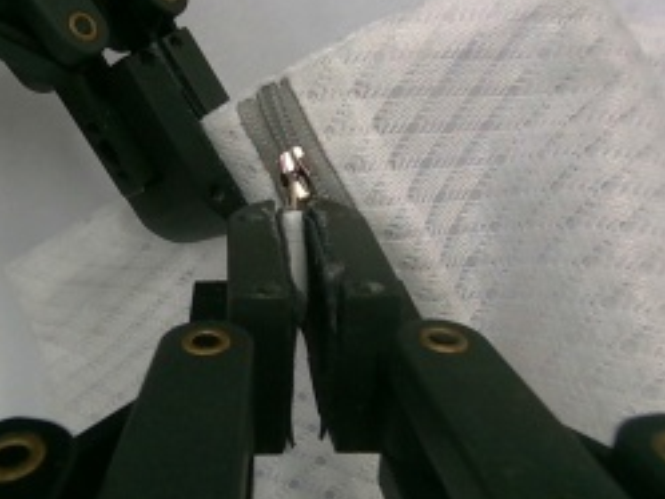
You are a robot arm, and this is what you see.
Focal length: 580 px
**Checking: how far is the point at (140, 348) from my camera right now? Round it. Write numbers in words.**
Fourteen centimetres

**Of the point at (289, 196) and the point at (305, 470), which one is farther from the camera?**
The point at (305, 470)

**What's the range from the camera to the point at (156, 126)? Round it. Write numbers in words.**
Ten centimetres

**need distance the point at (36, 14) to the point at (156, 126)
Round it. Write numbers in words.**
Three centimetres

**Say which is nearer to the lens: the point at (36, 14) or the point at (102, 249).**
The point at (36, 14)

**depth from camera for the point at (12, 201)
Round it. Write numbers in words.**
Seventeen centimetres

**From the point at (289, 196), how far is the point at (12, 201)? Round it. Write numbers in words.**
Twelve centimetres

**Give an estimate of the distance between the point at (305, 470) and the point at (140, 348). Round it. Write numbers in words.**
Five centimetres

